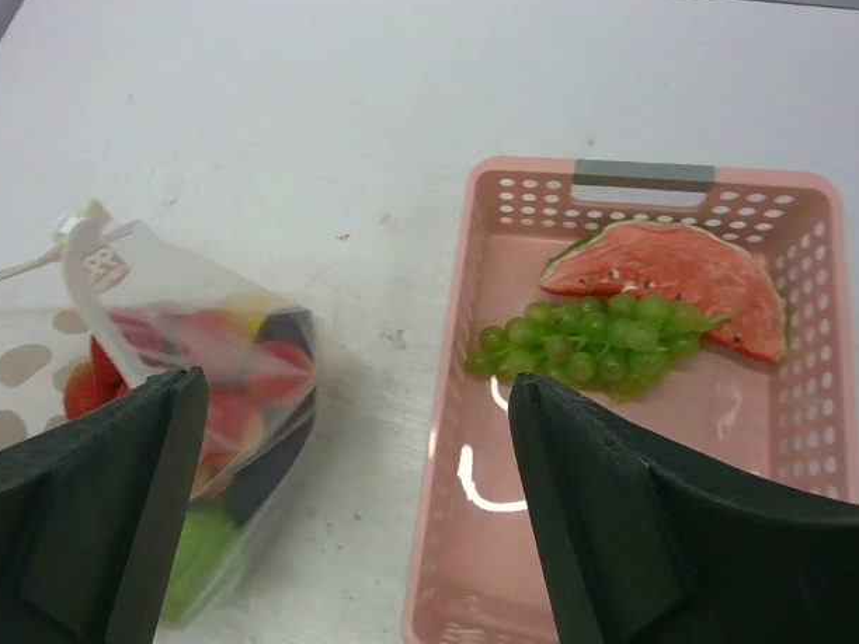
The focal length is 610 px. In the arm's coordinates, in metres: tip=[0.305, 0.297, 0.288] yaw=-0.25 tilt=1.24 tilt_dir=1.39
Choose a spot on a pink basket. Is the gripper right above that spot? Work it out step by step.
Pink basket: at (758, 413)
Spot straight below the gripper: (439, 469)
Offset right in the picture ≈ 0.197 m
Offset up in the picture ≈ 0.036 m
Picture right, in the arm's axes = (cos(yaw), sin(yaw)) = (cos(-0.25), sin(-0.25)) = (0.969, -0.247)
Picture up, in the arm's axes = (-sin(yaw), cos(yaw)) = (0.247, 0.969)
Move = offset right × picture right + offset up × picture up = 0.197 × (0.969, -0.247) + 0.036 × (0.247, 0.969) = (0.200, -0.014) m
New position = tip + move = (0.305, 0.297) + (0.200, -0.014) = (0.505, 0.283) m
Distance to move = √(0.200² + (-0.014)²) = 0.200 m
Lined up (within 0.02 m)? 0.200 ≥ 0.02, so no
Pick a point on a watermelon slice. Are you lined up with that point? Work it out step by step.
Watermelon slice: at (642, 257)
Spot straight below the gripper: (439, 469)
Offset right in the picture ≈ 0.134 m
Offset up in the picture ≈ 0.132 m
Picture right, in the arm's axes = (cos(yaw), sin(yaw)) = (cos(-0.25), sin(-0.25)) = (0.969, -0.247)
Picture up, in the arm's axes = (-sin(yaw), cos(yaw)) = (0.247, 0.969)
Move = offset right × picture right + offset up × picture up = 0.134 × (0.969, -0.247) + 0.132 × (0.247, 0.969) = (0.162, 0.095) m
New position = tip + move = (0.305, 0.297) + (0.162, 0.095) = (0.467, 0.392) m
Distance to move = √(0.162² + 0.095²) = 0.188 m
Lined up (within 0.02 m)? 0.188 ≥ 0.02, so no
